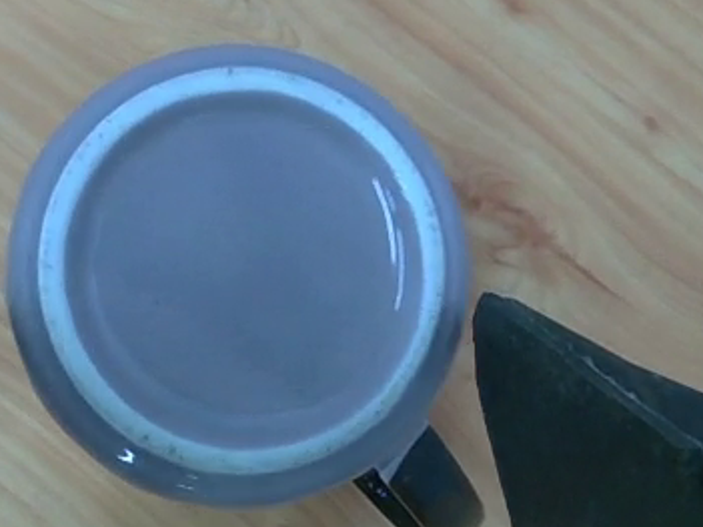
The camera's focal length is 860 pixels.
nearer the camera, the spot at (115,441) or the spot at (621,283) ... the spot at (115,441)
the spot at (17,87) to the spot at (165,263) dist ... 109 mm
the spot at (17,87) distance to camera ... 224 mm
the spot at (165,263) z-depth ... 146 mm
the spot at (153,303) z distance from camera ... 145 mm
